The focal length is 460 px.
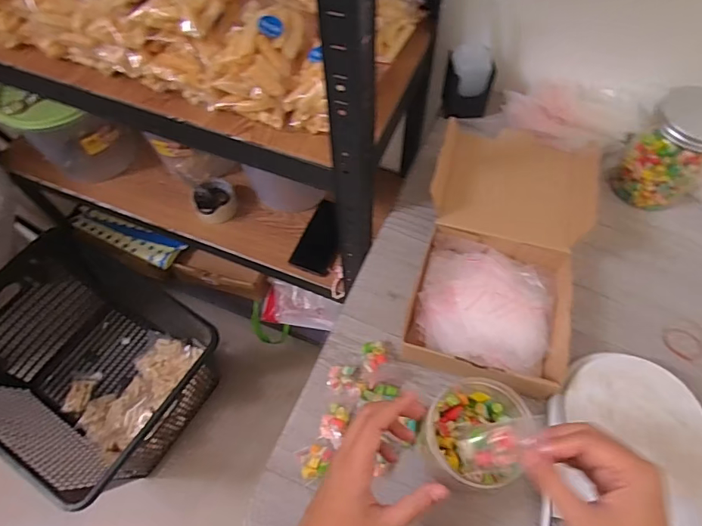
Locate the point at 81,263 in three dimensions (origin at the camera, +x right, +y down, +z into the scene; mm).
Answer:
(-816, 1, 1391)

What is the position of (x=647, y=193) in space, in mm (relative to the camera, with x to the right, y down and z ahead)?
(389, -92, 603)

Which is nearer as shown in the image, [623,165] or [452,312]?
[452,312]

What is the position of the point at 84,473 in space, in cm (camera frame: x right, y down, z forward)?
(-62.6, 49.5, 107.9)

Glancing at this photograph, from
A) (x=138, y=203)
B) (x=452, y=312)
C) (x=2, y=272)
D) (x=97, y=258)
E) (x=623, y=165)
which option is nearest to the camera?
(x=452, y=312)

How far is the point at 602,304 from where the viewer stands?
22.06 inches

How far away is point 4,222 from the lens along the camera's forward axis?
1.14m

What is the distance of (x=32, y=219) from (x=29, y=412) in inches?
20.48

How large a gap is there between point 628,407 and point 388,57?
0.50 metres

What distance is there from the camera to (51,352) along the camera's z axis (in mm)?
1384

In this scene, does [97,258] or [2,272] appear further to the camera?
[97,258]

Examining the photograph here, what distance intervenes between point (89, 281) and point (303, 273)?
886 mm

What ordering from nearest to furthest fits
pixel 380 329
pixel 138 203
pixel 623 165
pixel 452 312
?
pixel 452 312 → pixel 380 329 → pixel 623 165 → pixel 138 203

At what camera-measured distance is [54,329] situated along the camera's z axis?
4.537 feet

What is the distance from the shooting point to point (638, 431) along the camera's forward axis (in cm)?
45.1

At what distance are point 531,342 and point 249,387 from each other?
105.0 cm

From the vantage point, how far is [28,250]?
1.25 metres

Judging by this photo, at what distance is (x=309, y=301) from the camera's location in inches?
49.48

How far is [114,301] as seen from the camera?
1.46 meters

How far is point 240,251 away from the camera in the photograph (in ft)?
3.10

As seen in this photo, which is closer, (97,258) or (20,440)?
(20,440)

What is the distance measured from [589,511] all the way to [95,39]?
28.43 inches

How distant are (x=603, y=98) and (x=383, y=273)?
424 millimetres
